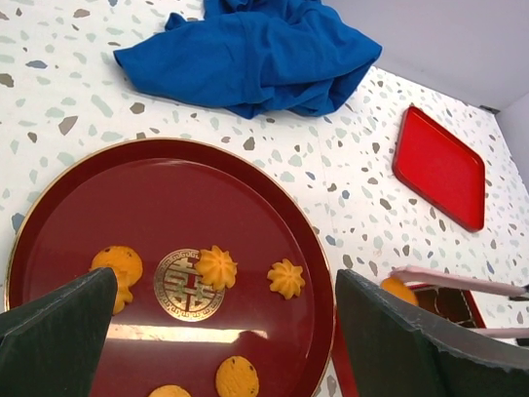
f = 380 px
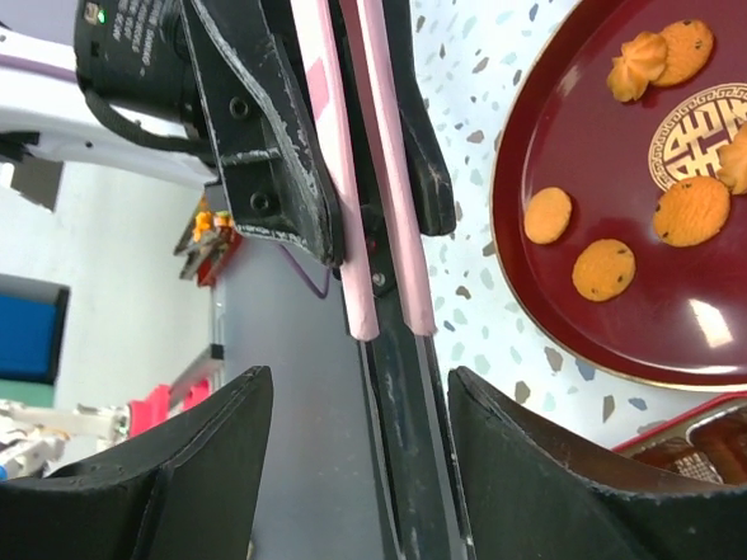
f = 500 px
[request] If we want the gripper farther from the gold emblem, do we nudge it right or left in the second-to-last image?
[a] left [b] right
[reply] [b] right
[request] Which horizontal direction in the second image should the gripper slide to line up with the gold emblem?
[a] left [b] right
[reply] [b] right
